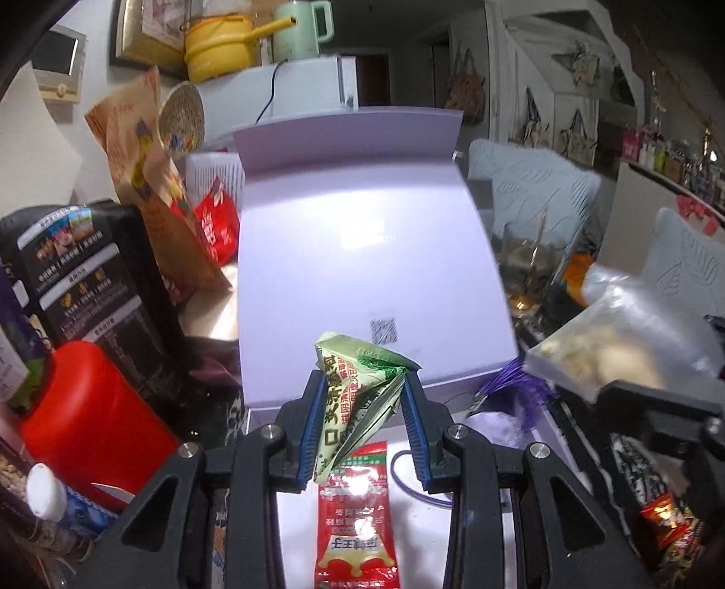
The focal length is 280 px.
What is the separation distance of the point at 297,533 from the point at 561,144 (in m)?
2.574

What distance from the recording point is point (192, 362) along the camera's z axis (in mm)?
242

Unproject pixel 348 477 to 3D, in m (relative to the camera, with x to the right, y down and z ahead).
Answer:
(-0.009, 0.133, 0.187)

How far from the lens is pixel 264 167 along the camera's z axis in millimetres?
243

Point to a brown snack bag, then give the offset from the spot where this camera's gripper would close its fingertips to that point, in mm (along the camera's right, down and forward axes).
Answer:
(150,181), offset (-156, -127, 16)

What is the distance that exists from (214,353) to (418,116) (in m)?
0.306

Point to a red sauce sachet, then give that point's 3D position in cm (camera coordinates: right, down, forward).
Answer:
[356, 521], at (-0.3, 15.4, 15.6)

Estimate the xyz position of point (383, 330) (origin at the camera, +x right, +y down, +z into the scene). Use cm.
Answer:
(1.7, 1.9, 20.7)

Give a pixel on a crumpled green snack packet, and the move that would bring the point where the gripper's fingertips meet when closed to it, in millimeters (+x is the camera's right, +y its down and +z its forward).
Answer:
(358, 394), offset (-1, -1, -29)

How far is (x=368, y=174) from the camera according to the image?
248mm

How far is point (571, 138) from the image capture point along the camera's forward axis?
4.739 feet

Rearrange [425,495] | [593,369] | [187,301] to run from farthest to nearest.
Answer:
[187,301] → [425,495] → [593,369]

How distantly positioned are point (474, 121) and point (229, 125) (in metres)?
1.780

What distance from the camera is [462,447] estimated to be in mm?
69

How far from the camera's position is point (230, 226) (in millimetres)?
303

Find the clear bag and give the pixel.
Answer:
(621, 340)

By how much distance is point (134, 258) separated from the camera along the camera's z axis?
0.168 m

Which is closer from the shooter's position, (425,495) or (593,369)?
(593,369)

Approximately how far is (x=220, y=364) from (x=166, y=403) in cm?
7.2

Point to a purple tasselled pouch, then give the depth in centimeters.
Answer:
(508, 399), 19.9 centimeters

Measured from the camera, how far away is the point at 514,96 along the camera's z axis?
1243 mm

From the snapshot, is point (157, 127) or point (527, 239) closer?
point (157, 127)

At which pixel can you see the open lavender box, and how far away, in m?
[372,254], 0.224 m
